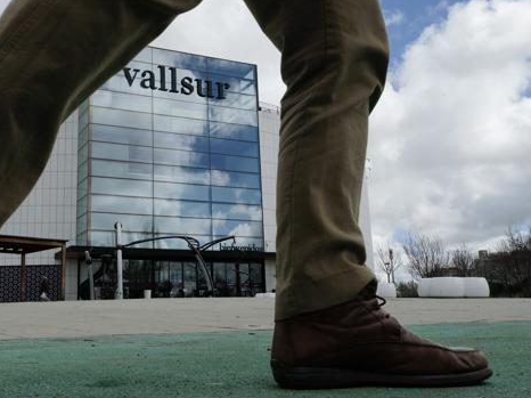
Is the brown leather boot at pixel [365, 351] out past 2.4 meters from the camera? (Y/N)
N
In this photo, does the boot sole at pixel [365, 379] lie less than 0.55 meters from the point the shot was taken from? (Y/N)
N
I want to know how far the surface at [296, 184] is from the camera. [m] Reply in plain English.
Somewhere near 1.23 meters.
Measure the straight-line distance from the boot sole at pixel [365, 379] to the brown leather boot at pixel [365, 351]. [m] Reply in plain English.
Roughly 0.04 meters.
So how far away from us is the surface at [47, 66] in this picture in m? Reply in plain English.
1.11 meters from the camera.
In this picture, how far from the camera is the surface at [300, 18] in m? Reply in plain English.
1.24 meters from the camera.
need distance the surface at [300, 18] to the surface at [296, 184]
[m] Reply in plain English.
About 0.23 meters.
How far does the camera sit from the surface at [99, 1] in m? Reply in plain English.
1.12 meters, roughly.
